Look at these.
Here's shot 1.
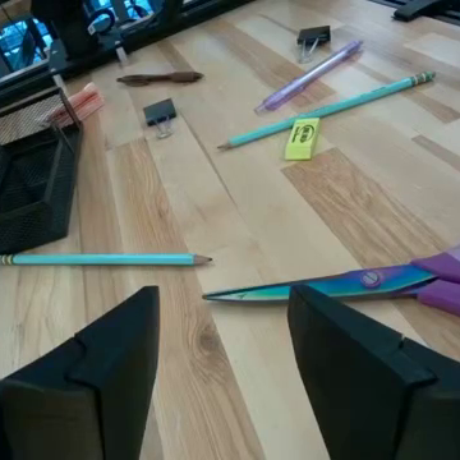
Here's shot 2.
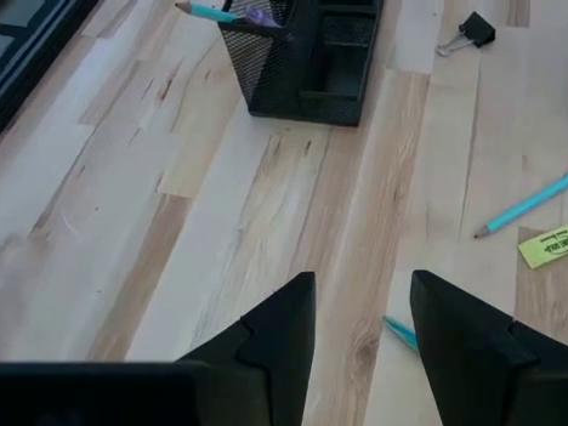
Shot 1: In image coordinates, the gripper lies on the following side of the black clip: right.
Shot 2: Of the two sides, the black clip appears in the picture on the right.
